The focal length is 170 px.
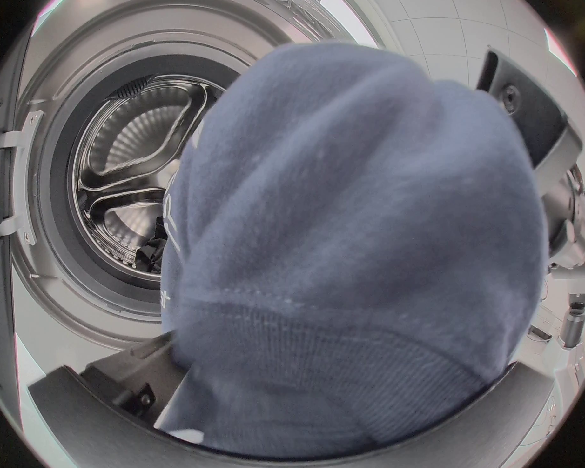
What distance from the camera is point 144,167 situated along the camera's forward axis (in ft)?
0.920

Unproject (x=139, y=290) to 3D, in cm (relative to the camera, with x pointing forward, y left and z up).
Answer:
(15.8, 20.0, -7.4)

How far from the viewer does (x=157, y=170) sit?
0.992 feet

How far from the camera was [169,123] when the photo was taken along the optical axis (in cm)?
28.2

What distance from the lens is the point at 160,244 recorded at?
25.6 cm

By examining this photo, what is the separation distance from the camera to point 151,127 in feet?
0.854

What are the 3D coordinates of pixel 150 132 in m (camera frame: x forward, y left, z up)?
(0.263, 0.325, 0.237)

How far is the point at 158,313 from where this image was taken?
158mm

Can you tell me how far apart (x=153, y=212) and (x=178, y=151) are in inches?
6.51

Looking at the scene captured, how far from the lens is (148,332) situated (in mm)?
153

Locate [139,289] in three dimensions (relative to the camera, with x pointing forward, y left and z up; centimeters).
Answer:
(16.0, 20.2, -7.3)

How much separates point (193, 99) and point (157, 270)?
40.9cm

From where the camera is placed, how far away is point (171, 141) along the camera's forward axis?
299 mm

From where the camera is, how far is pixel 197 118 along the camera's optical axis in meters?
0.319

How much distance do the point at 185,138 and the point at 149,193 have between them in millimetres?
159
